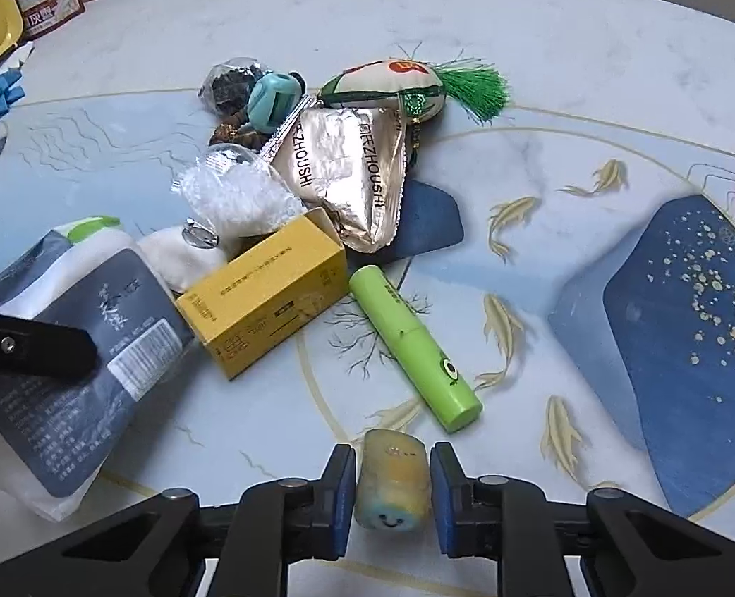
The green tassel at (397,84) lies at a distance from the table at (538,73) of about 5.7 inches.
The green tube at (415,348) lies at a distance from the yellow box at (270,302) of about 2.4 inches.
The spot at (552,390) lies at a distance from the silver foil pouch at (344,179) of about 5.4 inches.
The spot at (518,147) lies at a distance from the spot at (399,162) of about 3.6 inches.
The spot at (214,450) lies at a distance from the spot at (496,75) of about 12.2 inches.
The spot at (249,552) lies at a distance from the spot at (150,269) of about 6.2 inches.
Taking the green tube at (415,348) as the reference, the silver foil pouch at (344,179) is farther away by 1.9 inches.
